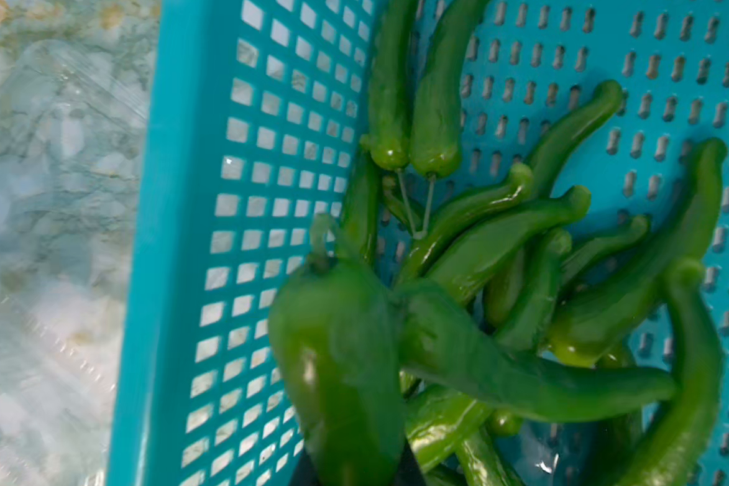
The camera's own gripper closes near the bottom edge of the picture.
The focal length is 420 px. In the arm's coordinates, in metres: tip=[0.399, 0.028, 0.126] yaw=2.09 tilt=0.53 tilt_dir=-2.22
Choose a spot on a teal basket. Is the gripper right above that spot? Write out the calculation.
Teal basket: pixel (148, 242)
Where the gripper would land: (340, 459)
Offset right in the image ≈ -0.054 m
Offset up in the image ≈ 0.046 m
Image right, in the arm's axes = (cos(yaw), sin(yaw)) = (cos(2.09), sin(2.09)) = (-0.496, 0.868)
Image up, in the arm's axes = (-sin(yaw), cos(yaw)) = (-0.868, -0.496)
Move = offset right × image right + offset up × image up = -0.054 × (-0.496, 0.868) + 0.046 × (-0.868, -0.496) = (-0.013, -0.070) m
Target = tip + move = (0.399, 0.028) + (-0.013, -0.070) = (0.386, -0.042) m
Distance to move = √((-0.013)² + (-0.070)²) = 0.071 m
Lined up (within 0.02 m)? 0.071 ≥ 0.02, so no
